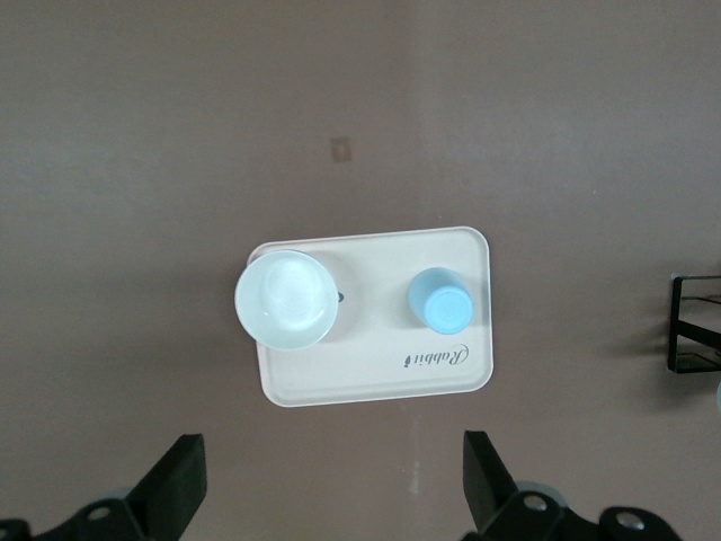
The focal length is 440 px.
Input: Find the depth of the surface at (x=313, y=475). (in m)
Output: 0.602 meters
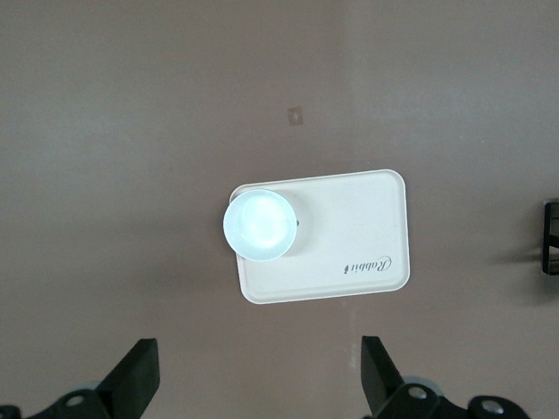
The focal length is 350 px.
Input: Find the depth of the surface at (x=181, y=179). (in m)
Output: 0.609 meters
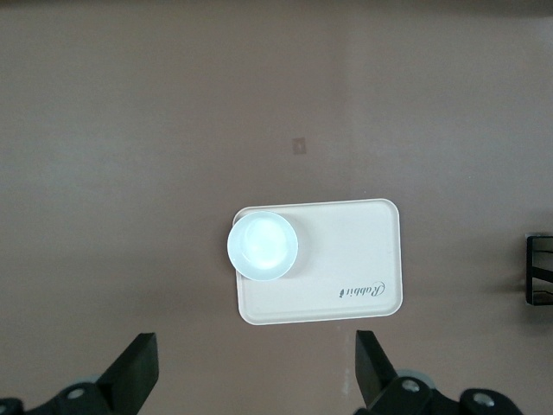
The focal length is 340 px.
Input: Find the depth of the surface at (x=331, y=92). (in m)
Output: 0.610 meters
